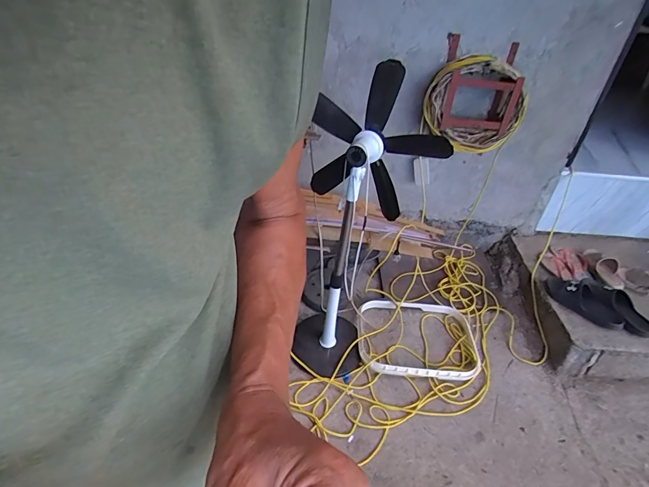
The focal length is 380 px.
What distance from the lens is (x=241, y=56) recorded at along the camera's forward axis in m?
0.21

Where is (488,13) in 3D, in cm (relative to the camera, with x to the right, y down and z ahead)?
(51.5, -72.3, 121.1)

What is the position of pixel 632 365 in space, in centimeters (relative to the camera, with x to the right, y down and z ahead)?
(113.1, 44.8, 141.2)

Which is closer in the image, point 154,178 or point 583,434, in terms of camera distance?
point 154,178

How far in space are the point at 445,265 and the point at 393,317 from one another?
1.248ft

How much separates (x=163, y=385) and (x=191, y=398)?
0.078 feet

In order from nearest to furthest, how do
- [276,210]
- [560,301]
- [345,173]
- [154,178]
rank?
[154,178]
[276,210]
[345,173]
[560,301]

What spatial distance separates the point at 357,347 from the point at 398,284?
15.82 inches

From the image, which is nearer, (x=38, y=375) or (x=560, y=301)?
(x=38, y=375)

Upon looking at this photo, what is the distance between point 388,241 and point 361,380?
1.646 feet

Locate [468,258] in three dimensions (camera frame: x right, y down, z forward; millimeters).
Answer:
(673, 71, 1799)

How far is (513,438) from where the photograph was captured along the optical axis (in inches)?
48.63

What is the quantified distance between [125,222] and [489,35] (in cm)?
136.6

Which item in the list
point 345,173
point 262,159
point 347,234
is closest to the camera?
point 262,159

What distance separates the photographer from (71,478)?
21.5 centimetres

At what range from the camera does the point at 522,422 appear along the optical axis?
1292mm

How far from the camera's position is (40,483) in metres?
0.21

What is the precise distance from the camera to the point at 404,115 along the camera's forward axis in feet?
4.73

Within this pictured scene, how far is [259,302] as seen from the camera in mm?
317

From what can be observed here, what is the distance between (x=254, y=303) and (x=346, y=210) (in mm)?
771

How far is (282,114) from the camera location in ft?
0.75

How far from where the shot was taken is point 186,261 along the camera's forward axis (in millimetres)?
238

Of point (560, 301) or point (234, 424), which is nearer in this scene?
point (234, 424)
